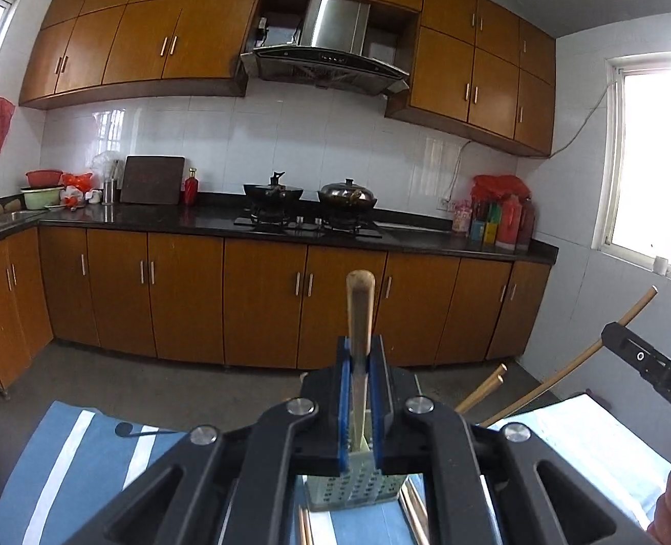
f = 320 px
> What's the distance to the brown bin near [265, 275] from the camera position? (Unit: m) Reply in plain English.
The camera can't see the brown bin from here.
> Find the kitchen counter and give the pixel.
[217, 220]
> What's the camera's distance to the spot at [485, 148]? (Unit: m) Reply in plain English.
Approximately 1.96m.
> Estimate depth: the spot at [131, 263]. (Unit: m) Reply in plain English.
Looks like 1.26m.
